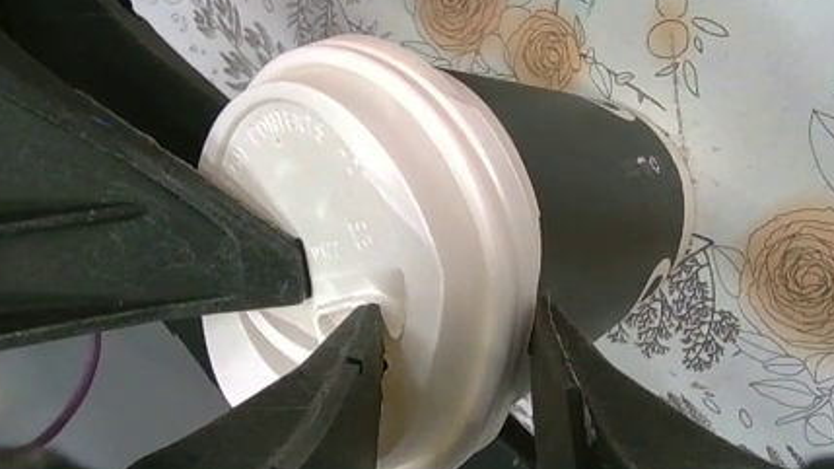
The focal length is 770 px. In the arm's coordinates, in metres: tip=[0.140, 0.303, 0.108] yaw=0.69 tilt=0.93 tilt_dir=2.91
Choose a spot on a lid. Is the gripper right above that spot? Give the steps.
Lid: pixel (352, 144)
Where the gripper would land: (460, 324)
Error right in the picture: about -0.013 m
Error up in the picture: about 0.035 m
Picture right, in the arm's axes = (cos(yaw), sin(yaw)) = (cos(0.69), sin(0.69)) = (0.771, 0.637)
Picture up, in the arm's axes = (-sin(yaw), cos(yaw)) = (-0.637, 0.771)
Move = error right * picture right + error up * picture up = -0.013 * (0.771, 0.637) + 0.035 * (-0.637, 0.771) = (-0.032, 0.019) m
Goal = tip + move = (0.140, 0.303) + (-0.032, 0.019) = (0.108, 0.322) m
Length of the move = sqrt((-0.032)^2 + 0.019^2) = 0.037 m
Lined up (within 0.02 m)? 0.037 >= 0.02, so no
